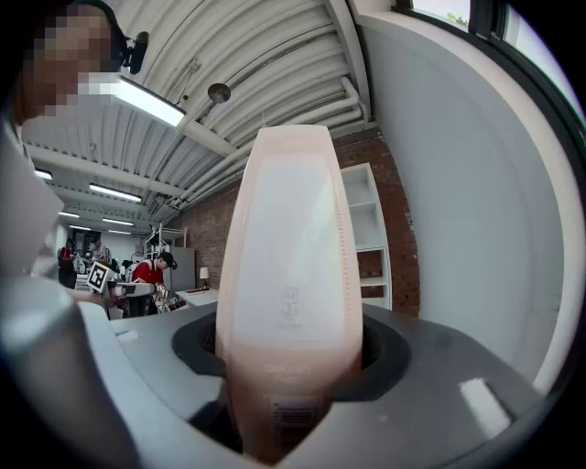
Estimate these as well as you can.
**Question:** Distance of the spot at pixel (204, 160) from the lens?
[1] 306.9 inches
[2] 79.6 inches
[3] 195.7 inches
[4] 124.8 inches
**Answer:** 2

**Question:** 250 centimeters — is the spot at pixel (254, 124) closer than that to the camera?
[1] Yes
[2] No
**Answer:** 1

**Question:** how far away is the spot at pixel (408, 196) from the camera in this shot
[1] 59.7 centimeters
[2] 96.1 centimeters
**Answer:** 2

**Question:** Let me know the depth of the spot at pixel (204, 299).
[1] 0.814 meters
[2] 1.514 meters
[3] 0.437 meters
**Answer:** 2

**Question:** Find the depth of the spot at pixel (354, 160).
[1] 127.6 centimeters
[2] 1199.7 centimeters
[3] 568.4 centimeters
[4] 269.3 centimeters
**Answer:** 1

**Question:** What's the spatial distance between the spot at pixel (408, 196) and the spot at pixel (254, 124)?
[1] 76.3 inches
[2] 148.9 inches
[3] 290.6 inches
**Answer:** 1

